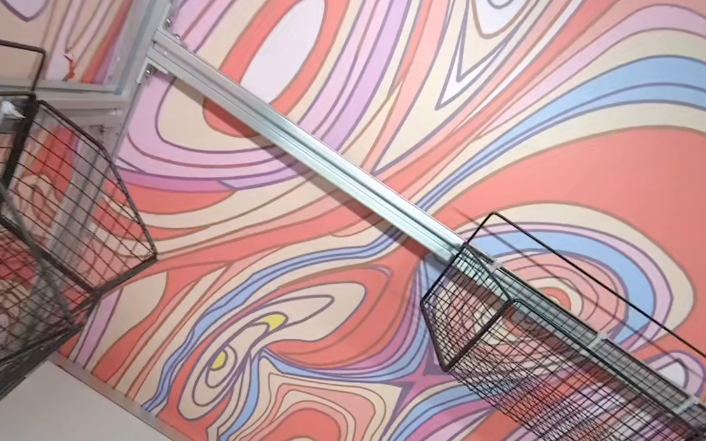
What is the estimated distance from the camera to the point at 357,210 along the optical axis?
0.57 meters

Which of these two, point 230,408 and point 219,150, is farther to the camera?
point 230,408

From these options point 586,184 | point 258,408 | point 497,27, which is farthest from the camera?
point 258,408

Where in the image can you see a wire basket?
(15, 211)

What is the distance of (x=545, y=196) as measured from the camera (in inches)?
22.93

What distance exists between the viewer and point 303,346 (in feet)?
1.99

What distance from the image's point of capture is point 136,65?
48.2cm

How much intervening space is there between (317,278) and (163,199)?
0.23 meters

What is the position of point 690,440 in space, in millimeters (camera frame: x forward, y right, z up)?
(595, 398, -256)

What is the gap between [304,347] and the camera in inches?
23.88

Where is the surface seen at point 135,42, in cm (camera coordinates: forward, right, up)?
(47.5, -25.5, 19.4)

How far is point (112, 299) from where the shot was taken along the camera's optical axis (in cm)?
57.6

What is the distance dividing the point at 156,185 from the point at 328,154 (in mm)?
236

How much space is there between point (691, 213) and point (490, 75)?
28.0 centimetres

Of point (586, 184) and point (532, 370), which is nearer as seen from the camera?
point (586, 184)

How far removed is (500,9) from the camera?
1.758 feet

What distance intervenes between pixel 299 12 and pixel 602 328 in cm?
52.9

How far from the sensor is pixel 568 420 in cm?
64.5
